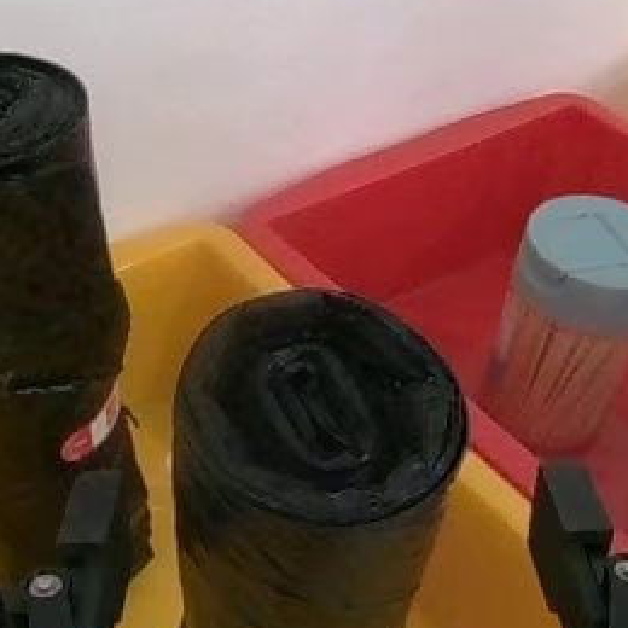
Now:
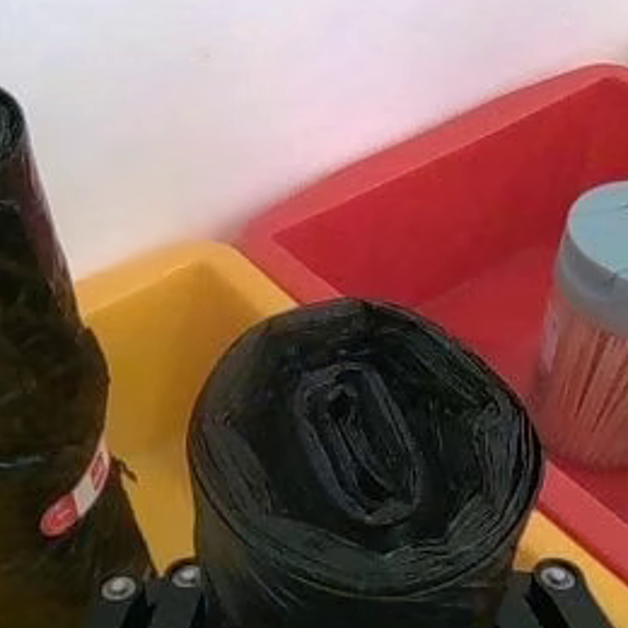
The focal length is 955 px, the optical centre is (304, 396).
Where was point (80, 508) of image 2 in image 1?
[95, 440]
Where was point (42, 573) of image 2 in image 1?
[57, 495]
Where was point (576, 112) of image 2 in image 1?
[539, 133]
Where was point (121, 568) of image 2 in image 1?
[125, 499]
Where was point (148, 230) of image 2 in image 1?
[156, 209]
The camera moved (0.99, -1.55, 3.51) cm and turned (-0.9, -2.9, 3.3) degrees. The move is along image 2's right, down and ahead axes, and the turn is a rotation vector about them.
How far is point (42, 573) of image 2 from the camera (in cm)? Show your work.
Same point in image 1: (57, 495)
Lens distortion: small
Without the rotation = (57, 495) rotated by (0.9, 2.9, -3.3) degrees = (114, 491)
Disparity in y = 491 - 573 = -82 px
Pixels from centre = 491 - 396 = 95 px
Depth = (focal length * move down - pixels from centre * move ahead) / disparity = (955 * (-1.55) - 95 * 3.51) / (-82) = (-1480.25 - 333.45) / (-82) = -1813.7 / (-82) = 22.1 cm
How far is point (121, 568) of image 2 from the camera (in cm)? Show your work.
Same point in image 1: (125, 499)
Lens distortion: small
Without the rotation = (125, 499) rotated by (0.9, 2.9, -3.3) degrees = (181, 492)
Disparity in y = 492 - 568 = -76 px
Pixels from centre = 492 - 396 = 96 px
Depth = (focal length * move down - pixels from centre * move ahead) / disparity = (955 * (-1.55) - 96 * 3.51) / (-76) = (-1480.25 - 336.96) / (-76) = -1817.21 / (-76) = 23.9 cm
